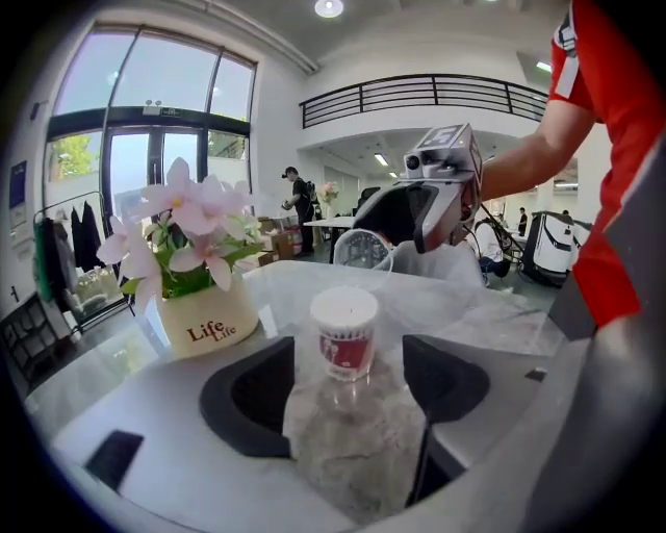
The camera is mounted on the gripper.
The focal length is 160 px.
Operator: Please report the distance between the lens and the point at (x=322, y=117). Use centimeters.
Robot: 254.8 cm
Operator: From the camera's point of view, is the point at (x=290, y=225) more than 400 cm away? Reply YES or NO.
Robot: NO
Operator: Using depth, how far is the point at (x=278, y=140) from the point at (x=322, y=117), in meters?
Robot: 1.063 m
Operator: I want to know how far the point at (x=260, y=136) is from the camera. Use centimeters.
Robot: 208.0 cm
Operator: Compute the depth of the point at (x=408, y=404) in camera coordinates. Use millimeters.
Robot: 116 mm
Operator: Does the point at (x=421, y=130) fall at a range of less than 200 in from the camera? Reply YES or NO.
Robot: YES
